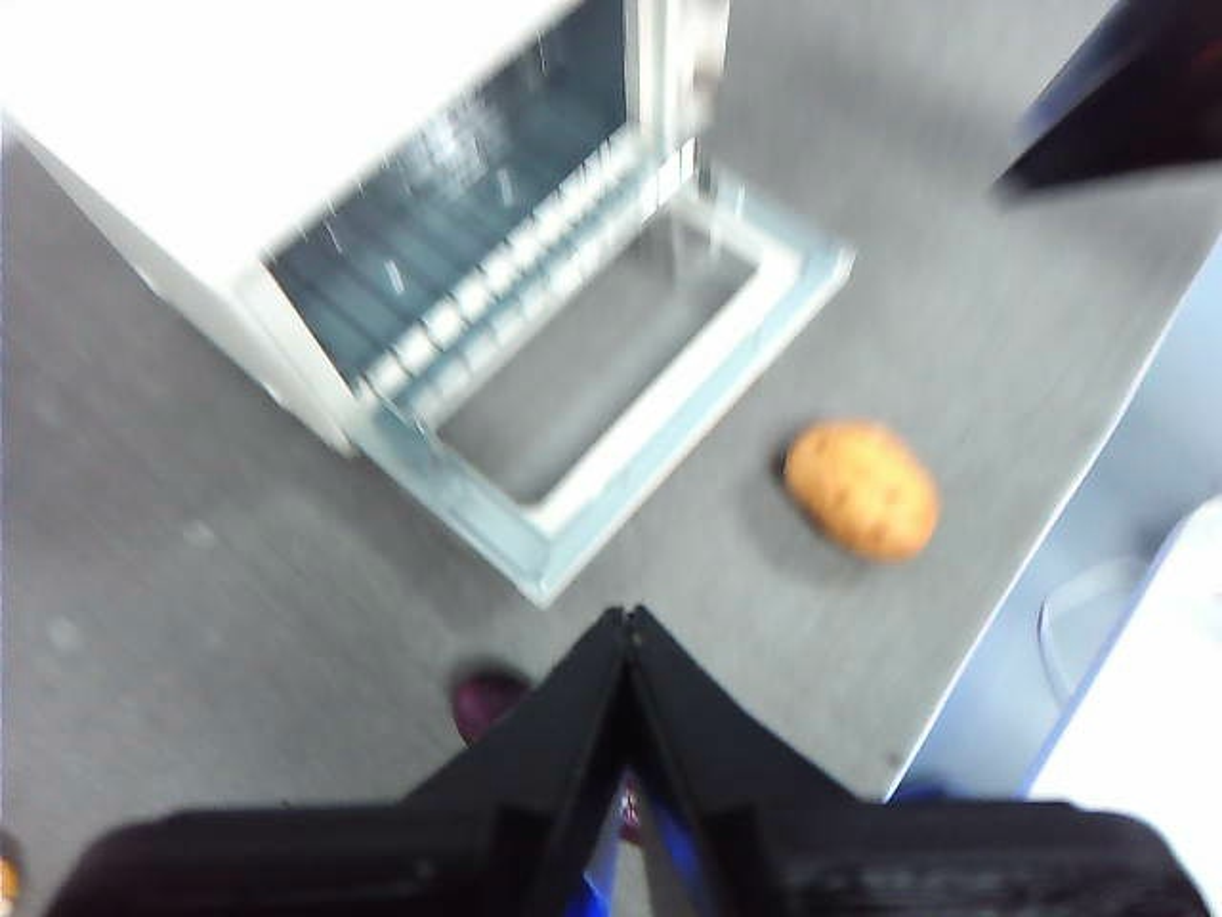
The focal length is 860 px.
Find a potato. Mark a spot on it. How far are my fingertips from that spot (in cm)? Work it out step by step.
Where the fingertips would meet: at (632, 668), depth: about 12.3 cm
Potato: at (854, 476), depth: about 49.7 cm
Ahead = object depth - fingertip depth = 49.7 - 12.3 = 37.4 cm
Right of the fingertips: about 13.0 cm
Down from the fingertips: about -2.0 cm
Total distance = sqrt(ahead^2 + right^2 + down^2) = sqrt(37.4^2 + 13.0^2 + (-2.0)^2) = 39.6 cm
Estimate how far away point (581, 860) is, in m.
0.087
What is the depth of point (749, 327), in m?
0.537
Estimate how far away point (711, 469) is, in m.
0.548
